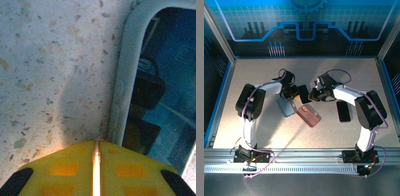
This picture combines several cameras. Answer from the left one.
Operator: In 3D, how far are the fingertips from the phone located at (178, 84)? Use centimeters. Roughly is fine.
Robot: About 6 centimeters
